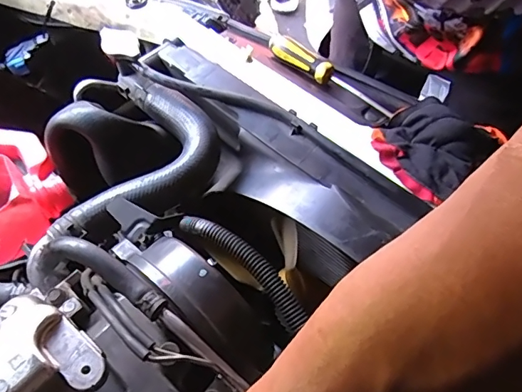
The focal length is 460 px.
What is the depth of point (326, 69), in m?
0.62
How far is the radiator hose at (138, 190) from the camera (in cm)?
50.5
